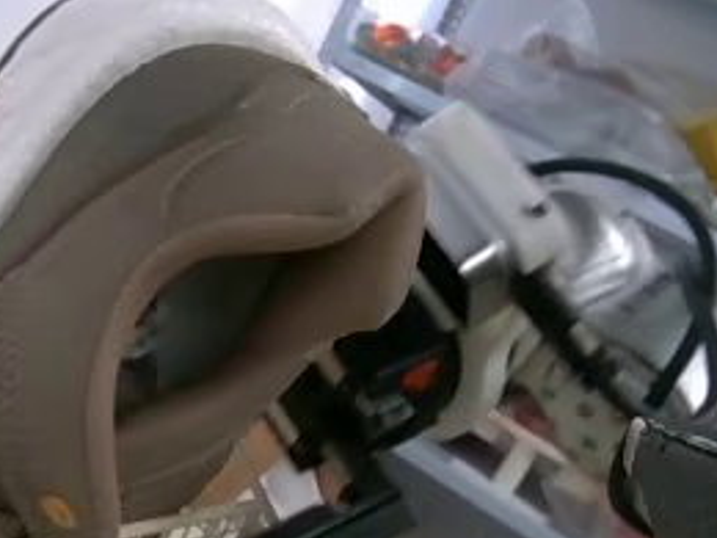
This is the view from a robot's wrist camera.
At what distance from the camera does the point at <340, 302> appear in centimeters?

Measured from the camera, the point at <340, 302> is 25.7 cm away.

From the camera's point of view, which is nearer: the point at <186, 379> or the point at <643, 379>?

Between the point at <186, 379> and the point at <643, 379>, the one more in the foreground is the point at <186, 379>.

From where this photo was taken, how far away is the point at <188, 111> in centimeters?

From the viewpoint of this photo, the point at <188, 111> is 24.1 cm away.

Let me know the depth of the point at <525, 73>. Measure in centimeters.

The distance from the camera to the point at <525, 73> comes out to 154.6 cm.

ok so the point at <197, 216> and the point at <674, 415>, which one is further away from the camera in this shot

Seen from the camera, of the point at <197, 216> and the point at <674, 415> the further one is the point at <674, 415>.

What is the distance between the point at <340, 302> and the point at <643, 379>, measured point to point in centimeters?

In the real scene, the point at <340, 302> and the point at <643, 379> are separated by 14.3 cm, point to point.

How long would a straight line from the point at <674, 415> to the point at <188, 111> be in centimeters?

The straight-line distance between the point at <674, 415> and the point at <188, 111> is 20.2 cm.

